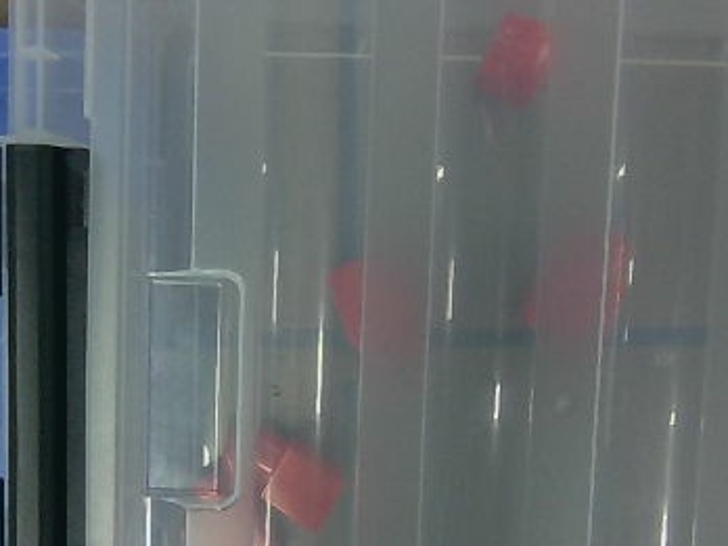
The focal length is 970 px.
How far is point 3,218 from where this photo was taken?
1.073 ft

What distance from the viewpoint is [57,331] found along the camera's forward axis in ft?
1.076

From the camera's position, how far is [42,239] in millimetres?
324

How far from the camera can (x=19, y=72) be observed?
0.321m
